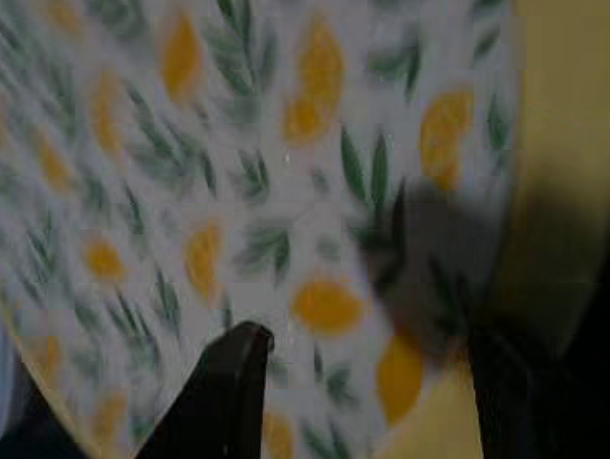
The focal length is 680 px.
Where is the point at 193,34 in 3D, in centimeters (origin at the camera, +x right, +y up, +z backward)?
(-2.6, 4.6, -16.1)

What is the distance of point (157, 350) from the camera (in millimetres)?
194

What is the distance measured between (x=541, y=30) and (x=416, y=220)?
40 mm

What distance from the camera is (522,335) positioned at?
91 mm

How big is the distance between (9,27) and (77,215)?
65mm

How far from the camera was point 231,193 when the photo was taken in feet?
0.530

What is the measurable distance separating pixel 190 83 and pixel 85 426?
127mm

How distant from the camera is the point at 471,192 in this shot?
4.41 inches

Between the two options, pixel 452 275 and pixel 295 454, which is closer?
pixel 452 275

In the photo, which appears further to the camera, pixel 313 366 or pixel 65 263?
pixel 65 263

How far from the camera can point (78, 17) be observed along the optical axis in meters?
0.192

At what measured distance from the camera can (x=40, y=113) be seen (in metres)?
0.216

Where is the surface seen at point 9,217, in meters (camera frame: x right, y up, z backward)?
(-0.106, 0.004, -0.247)

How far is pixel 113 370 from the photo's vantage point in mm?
212

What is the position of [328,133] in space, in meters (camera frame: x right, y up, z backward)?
(0.005, 0.019, -0.138)

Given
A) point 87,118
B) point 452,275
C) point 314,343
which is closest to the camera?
point 452,275

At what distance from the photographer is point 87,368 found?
22.3 centimetres

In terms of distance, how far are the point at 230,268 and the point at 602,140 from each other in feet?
0.315

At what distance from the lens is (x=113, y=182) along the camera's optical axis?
19.4cm

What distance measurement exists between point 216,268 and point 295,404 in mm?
39

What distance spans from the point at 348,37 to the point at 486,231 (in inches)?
1.84

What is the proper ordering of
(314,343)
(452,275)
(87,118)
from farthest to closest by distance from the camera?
1. (87,118)
2. (314,343)
3. (452,275)
